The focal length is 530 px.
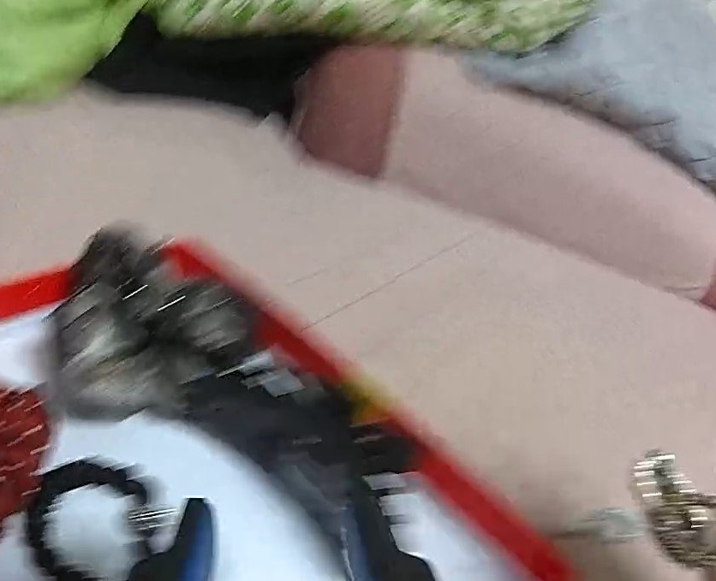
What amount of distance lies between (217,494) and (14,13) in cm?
50.3

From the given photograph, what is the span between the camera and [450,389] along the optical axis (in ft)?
1.016

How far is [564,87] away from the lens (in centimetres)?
61.4

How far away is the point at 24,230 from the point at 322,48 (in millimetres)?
420

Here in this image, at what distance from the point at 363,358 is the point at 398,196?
0.306 m

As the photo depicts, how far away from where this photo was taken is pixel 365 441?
0.193 m

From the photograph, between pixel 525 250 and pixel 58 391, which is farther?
pixel 525 250

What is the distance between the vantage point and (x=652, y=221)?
0.707m

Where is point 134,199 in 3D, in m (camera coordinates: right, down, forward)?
(-0.159, -0.071, 0.356)

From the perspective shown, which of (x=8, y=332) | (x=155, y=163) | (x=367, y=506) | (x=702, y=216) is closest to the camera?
(x=367, y=506)

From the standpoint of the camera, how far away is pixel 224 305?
0.678 feet

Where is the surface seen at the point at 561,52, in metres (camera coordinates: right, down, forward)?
(0.271, -0.317, 0.605)

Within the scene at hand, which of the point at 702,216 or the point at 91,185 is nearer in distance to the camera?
the point at 91,185

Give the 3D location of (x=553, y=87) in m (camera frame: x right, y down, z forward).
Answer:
(0.256, -0.267, 0.614)

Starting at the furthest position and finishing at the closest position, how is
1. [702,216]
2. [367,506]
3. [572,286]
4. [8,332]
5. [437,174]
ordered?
[702,216] → [437,174] → [572,286] → [8,332] → [367,506]

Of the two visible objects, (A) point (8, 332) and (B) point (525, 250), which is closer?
(A) point (8, 332)

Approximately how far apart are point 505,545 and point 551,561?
0.022m

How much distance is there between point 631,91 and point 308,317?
1.978ft

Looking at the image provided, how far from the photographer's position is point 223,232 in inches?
14.21

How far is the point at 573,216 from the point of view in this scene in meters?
0.679

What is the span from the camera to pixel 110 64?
1.637ft

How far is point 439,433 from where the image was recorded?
0.900 ft

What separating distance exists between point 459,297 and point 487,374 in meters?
0.091
